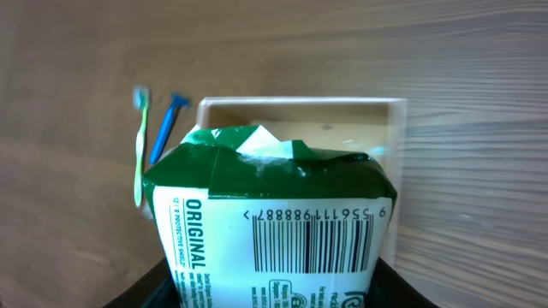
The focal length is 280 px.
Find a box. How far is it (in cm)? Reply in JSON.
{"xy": [356, 124], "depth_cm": 31.5}
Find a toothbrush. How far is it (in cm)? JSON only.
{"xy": [141, 93], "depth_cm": 47.1}
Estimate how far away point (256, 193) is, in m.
0.057
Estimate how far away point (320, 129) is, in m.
0.332
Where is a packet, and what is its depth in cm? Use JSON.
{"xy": [271, 208], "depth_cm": 5.7}
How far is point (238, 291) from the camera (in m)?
0.066
